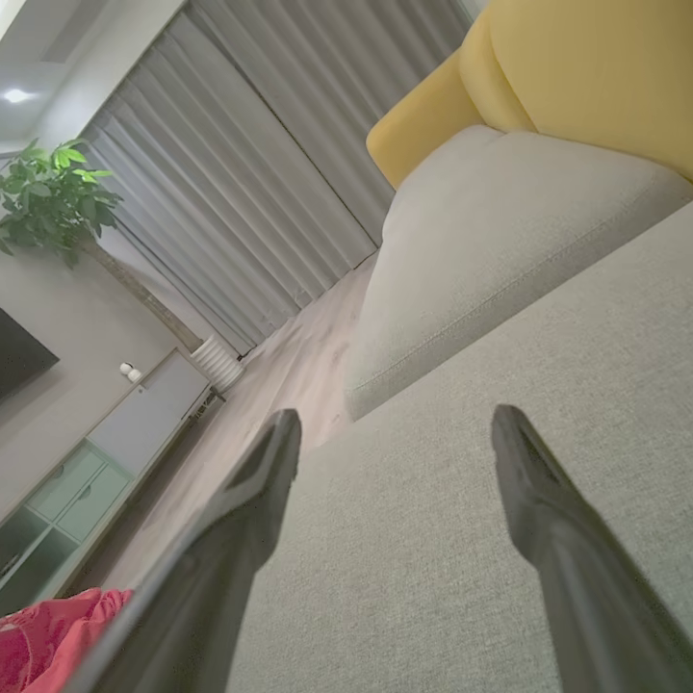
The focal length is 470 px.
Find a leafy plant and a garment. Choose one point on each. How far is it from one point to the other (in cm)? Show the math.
Leafy plant: pixel (48, 191), depth: about 289.9 cm
Garment: pixel (36, 646), depth: about 45.7 cm
Offset across the image: about 230.5 cm
Depth offset = 289.9 - 45.7 = 244.2 cm
Total distance = sqrt(offset across the image^2 + depth offset^2) = sqrt(230.5^2 + 244.2^2) = 335.8 cm
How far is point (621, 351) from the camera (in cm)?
28.8
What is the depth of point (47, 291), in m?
3.003
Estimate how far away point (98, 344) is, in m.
3.138
